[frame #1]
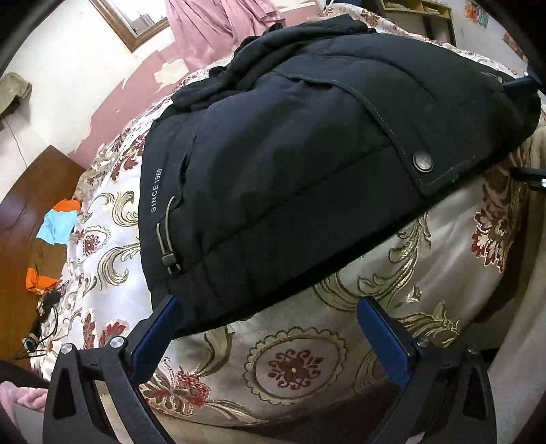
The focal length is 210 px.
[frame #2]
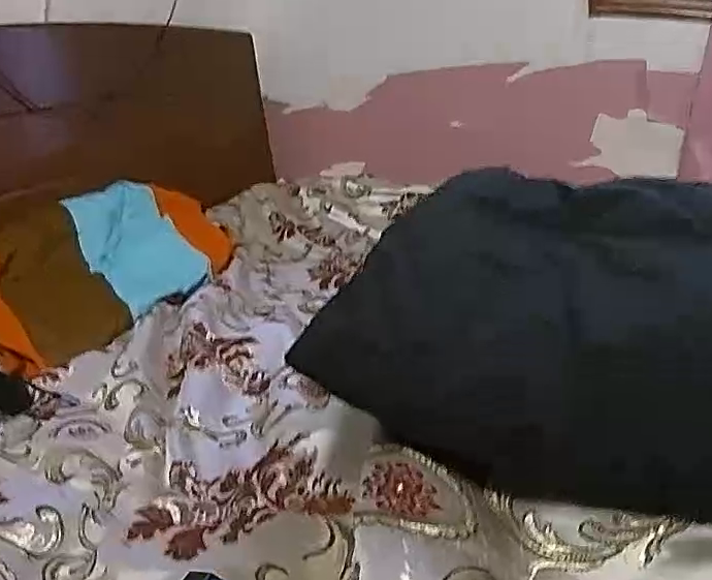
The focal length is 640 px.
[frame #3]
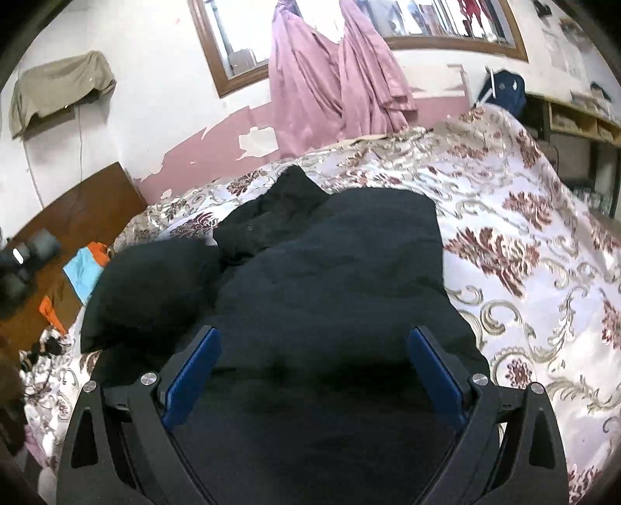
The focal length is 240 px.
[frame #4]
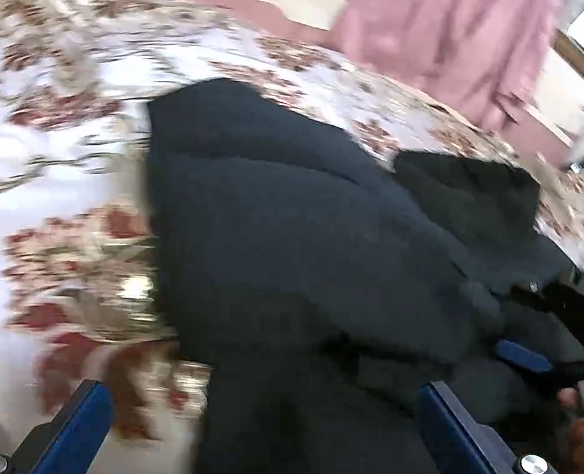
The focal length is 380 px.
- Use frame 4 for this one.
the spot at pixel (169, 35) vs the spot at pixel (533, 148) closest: spot at pixel (169, 35)
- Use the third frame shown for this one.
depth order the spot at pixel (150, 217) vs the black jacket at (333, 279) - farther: spot at pixel (150, 217)
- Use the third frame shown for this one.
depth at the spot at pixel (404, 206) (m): 0.291
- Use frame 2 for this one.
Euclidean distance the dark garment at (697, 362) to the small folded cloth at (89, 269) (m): 0.867
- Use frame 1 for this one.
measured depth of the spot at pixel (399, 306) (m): 0.127
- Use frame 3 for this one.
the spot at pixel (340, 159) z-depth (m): 0.826
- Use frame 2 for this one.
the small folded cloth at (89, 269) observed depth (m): 0.921
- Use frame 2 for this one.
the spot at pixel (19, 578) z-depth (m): 0.323
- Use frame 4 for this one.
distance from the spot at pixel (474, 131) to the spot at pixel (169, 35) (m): 0.879
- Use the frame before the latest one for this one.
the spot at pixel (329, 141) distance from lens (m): 1.039
